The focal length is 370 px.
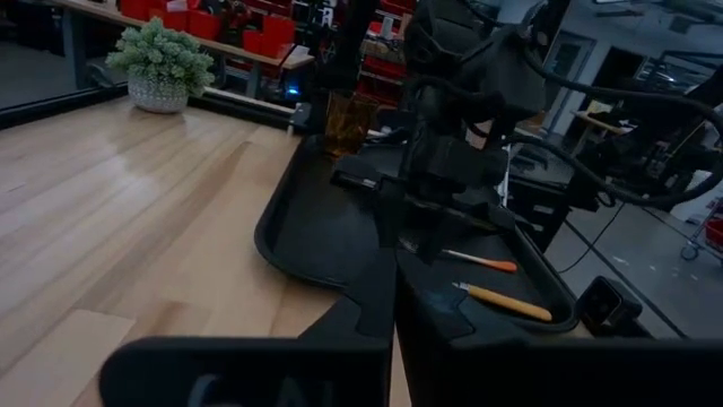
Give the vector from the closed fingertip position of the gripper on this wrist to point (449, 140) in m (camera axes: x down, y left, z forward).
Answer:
(-0.073, -0.059, 0.190)

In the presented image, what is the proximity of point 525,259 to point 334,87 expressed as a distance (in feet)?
1.476

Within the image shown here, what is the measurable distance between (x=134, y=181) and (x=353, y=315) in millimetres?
439

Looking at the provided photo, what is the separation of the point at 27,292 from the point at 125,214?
118 millimetres

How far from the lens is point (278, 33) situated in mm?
2493

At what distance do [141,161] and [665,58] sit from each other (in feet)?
16.916

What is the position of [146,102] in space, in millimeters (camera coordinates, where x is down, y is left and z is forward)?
(-180, 375, 624)

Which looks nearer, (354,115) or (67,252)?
(67,252)

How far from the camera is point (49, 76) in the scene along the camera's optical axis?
3.398 metres

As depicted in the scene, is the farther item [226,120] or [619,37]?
[619,37]

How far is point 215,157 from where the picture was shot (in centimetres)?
53.7

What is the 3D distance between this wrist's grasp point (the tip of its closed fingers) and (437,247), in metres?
0.244

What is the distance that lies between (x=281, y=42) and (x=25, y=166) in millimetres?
2418

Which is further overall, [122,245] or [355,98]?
[355,98]

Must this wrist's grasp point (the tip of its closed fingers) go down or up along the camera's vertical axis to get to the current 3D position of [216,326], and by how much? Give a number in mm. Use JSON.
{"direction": "down", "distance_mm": 70}

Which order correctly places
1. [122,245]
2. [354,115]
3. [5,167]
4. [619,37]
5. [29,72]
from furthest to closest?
[619,37]
[29,72]
[354,115]
[5,167]
[122,245]

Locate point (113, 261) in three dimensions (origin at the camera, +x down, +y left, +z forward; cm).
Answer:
(4.5, 20.7, 29.8)

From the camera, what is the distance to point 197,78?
647mm

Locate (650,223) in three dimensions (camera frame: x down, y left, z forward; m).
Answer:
(0.161, -2.798, 3.543)

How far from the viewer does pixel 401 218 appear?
33.9 cm

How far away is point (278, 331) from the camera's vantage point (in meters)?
0.282

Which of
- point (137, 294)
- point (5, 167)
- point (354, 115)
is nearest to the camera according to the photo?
point (137, 294)

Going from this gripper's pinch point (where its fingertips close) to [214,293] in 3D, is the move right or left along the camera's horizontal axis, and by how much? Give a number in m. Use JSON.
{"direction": "left", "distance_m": 0.133}

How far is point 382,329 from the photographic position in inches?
2.44

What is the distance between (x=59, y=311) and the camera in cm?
24.6

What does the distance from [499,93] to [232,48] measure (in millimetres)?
2615

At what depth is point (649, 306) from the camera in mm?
2082
